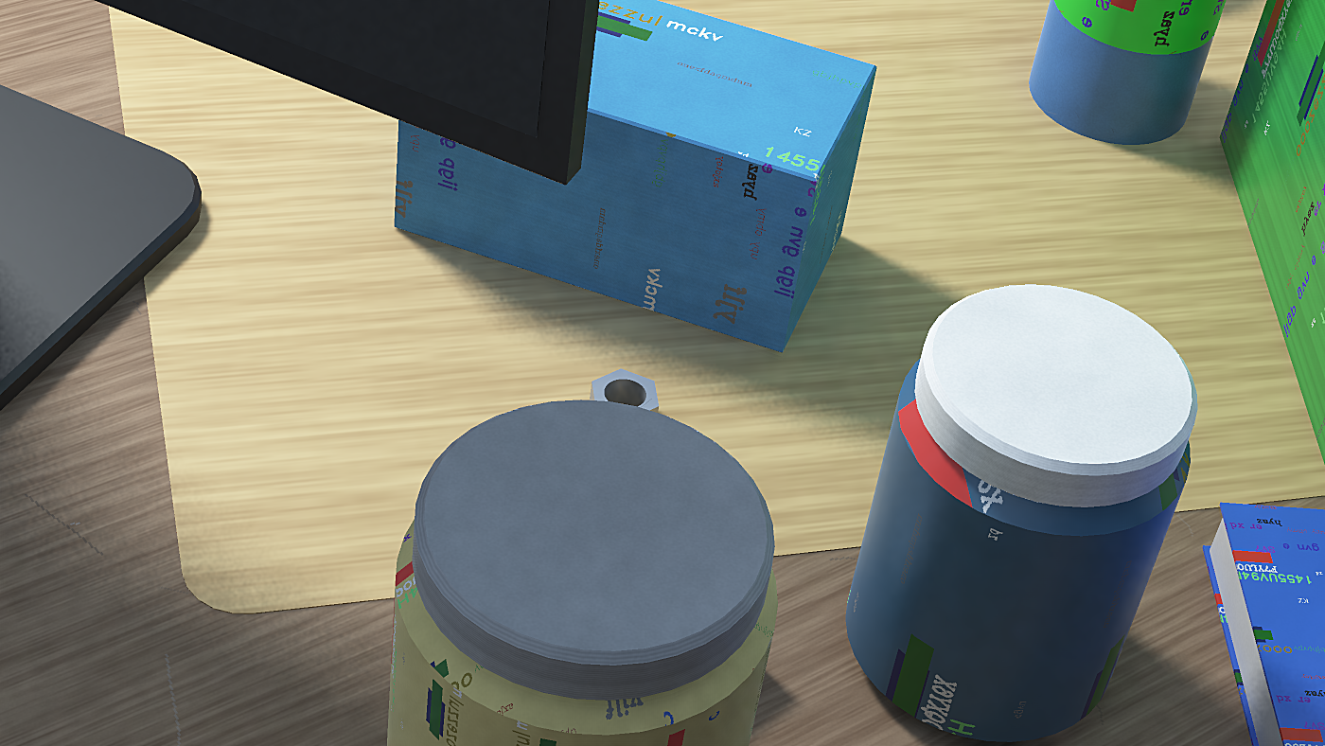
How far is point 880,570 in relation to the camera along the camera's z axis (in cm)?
60.9

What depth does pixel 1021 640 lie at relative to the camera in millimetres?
590

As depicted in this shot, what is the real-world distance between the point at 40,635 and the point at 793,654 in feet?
0.671

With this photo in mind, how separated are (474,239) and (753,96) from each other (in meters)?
0.105

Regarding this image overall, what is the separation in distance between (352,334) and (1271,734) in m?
0.298

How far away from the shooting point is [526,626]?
0.462m

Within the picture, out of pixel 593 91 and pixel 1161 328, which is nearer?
pixel 593 91

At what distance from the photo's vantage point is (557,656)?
0.459m

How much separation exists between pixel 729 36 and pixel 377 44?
0.636 feet

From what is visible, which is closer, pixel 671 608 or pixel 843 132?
pixel 671 608

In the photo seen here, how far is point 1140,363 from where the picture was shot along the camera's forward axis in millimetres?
584

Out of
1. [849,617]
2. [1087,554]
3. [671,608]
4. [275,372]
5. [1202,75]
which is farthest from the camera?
[1202,75]

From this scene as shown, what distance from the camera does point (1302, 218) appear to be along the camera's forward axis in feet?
2.478

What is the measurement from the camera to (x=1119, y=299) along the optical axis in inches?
30.36

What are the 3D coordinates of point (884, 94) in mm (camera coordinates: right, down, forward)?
(81, -102, 843)

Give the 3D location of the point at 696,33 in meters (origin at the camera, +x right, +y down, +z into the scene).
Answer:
(0.011, -0.108, 0.733)

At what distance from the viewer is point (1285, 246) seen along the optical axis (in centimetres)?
76.9

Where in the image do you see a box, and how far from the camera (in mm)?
[670, 174], 702 mm
